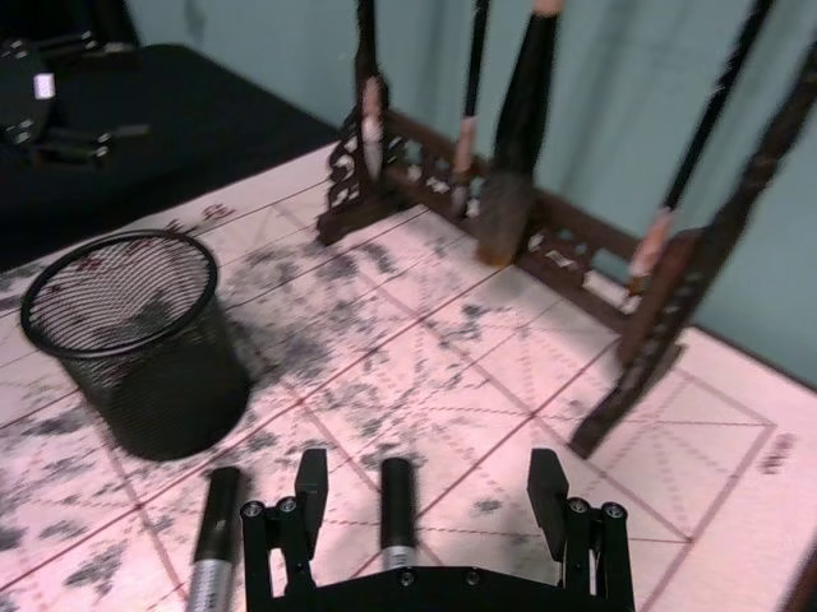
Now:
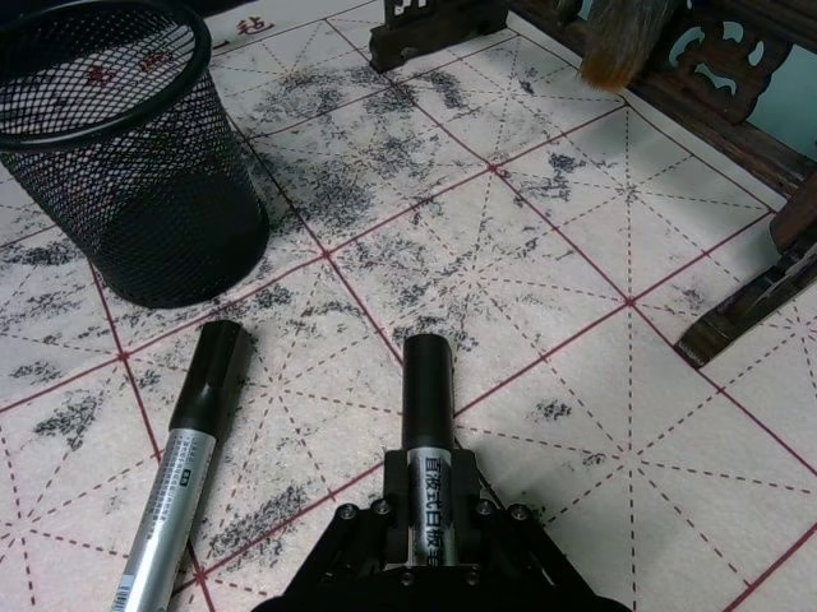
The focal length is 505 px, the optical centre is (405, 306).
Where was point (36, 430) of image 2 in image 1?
[68, 582]
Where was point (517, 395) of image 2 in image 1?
[460, 498]
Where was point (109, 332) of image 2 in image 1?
[124, 486]
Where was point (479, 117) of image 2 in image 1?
[407, 279]
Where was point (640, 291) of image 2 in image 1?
[539, 405]
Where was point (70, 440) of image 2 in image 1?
[100, 586]
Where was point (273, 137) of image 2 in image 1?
[245, 306]
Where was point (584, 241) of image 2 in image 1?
[495, 371]
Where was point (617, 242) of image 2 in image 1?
[518, 370]
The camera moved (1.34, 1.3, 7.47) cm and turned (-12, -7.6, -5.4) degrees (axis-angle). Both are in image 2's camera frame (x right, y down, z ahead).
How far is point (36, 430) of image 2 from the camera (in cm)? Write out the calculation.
Same point in image 1: (68, 582)
Lens distortion: small
Without the rotation = (68, 582) rotated by (12, 7.6, 5.4) degrees = (162, 419)
Shift in x = 162 − 36 = 126 px
Pixels from centre = 162 − 405 = -243 px
Depth = (focal length × move right − pixels from centre × move ahead) / shift = (505 × 1.34 − (-243) × 7.47) / 126 = (676.7 − (-1815.21)) / 126 = 2491.91 / 126 = 19.8 cm
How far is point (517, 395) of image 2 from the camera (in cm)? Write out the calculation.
Same point in image 1: (460, 498)
Lens distortion: small
Without the rotation = (460, 498) rotated by (12, 7.6, 5.4) degrees = (511, 394)
Shift in x = 511 − 517 = -6 px, too small to triangulate
Depth by eye ≈ 19.9 cm
